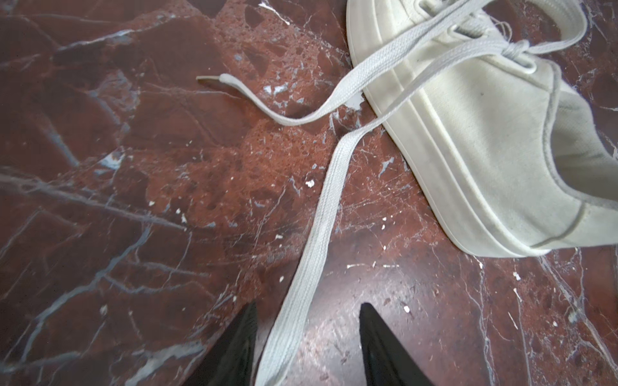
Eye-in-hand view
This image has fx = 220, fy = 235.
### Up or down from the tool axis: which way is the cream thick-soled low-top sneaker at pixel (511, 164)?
up

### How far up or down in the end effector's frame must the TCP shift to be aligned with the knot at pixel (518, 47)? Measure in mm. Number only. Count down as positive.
-102

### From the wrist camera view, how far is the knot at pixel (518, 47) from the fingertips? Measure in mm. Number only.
181

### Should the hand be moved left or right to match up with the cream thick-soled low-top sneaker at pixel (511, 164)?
right

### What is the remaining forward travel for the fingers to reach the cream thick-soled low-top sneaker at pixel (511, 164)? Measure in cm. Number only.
5.7

